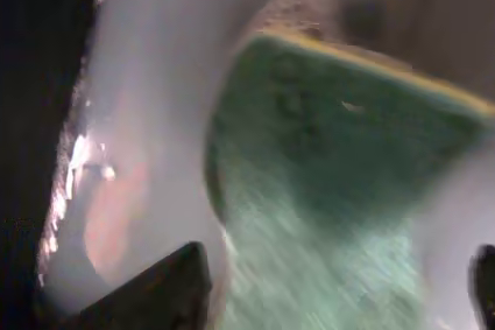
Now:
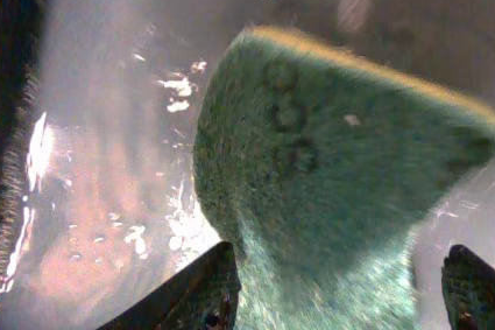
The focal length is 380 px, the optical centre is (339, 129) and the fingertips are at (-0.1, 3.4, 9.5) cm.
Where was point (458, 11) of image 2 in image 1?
[465, 1]
